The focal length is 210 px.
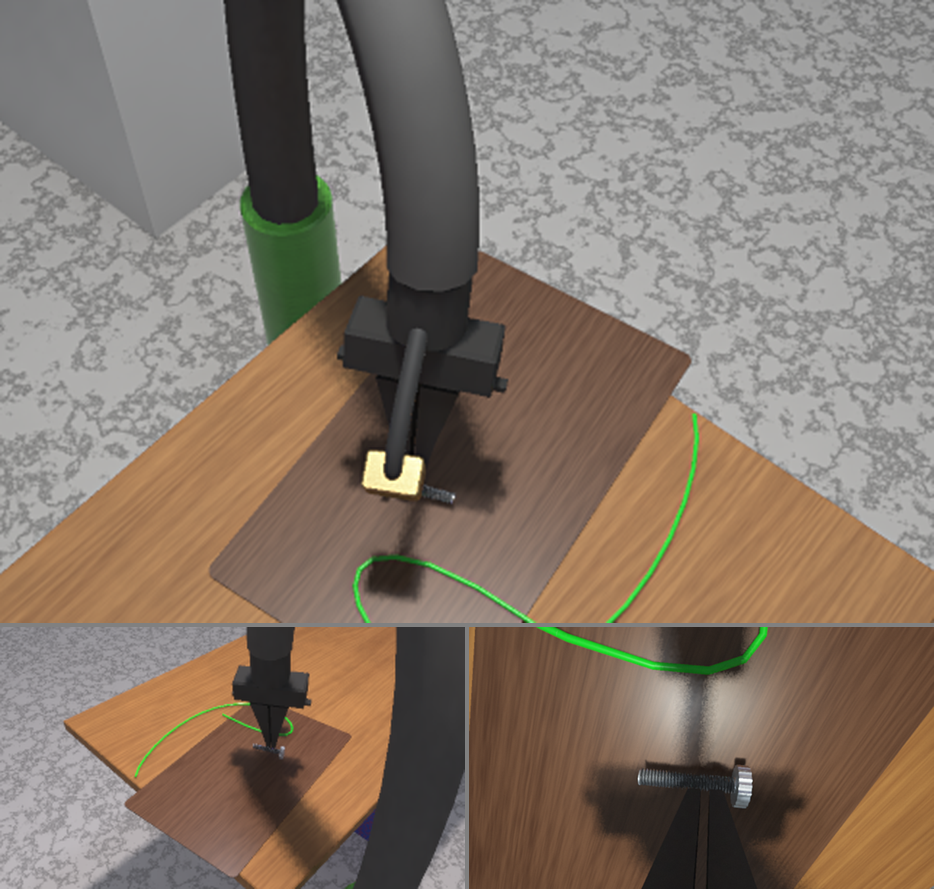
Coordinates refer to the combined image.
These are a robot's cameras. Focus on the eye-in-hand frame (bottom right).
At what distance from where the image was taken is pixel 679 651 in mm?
110

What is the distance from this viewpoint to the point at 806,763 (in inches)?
5.13

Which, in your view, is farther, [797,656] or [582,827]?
[582,827]

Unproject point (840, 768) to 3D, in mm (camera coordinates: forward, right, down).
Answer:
(132, 85, 7)

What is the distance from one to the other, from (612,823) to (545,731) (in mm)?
70

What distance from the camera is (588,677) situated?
0.374 ft

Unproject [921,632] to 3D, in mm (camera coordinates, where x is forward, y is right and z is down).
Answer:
(107, 110, -62)

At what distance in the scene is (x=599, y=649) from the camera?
0.347 feet

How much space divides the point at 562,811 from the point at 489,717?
6.8 centimetres

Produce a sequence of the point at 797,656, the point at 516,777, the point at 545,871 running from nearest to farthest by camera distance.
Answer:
the point at 797,656
the point at 516,777
the point at 545,871

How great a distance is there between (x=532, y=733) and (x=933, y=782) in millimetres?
249

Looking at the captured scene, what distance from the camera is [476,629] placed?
106 millimetres

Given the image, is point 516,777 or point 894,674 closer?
point 894,674

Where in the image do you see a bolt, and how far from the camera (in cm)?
(724, 784), 11.8 cm

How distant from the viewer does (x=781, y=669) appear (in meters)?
0.11

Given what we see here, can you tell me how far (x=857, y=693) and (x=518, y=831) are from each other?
0.753 ft

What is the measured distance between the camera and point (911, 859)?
15.8cm

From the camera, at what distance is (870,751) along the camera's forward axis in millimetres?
128
